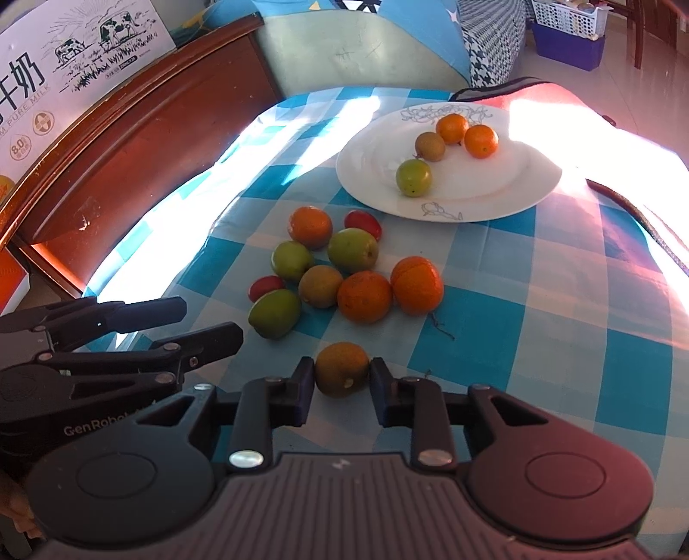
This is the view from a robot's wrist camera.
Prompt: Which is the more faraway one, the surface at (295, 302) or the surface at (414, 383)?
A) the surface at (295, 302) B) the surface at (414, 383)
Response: A

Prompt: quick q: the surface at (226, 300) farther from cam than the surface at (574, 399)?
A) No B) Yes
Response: B

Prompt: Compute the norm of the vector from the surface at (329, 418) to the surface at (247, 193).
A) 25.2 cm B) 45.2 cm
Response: A

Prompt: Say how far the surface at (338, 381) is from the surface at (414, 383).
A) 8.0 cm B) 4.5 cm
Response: B

